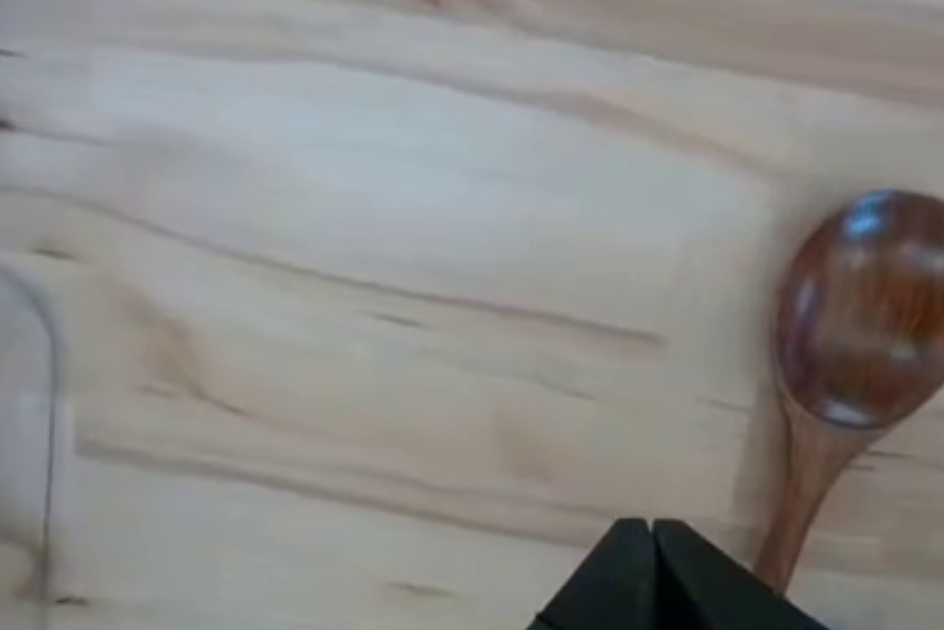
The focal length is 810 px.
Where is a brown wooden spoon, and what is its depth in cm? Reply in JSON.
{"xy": [870, 313], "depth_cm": 22.4}
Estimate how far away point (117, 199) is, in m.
0.247
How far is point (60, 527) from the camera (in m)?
0.271
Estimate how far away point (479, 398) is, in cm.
25.6
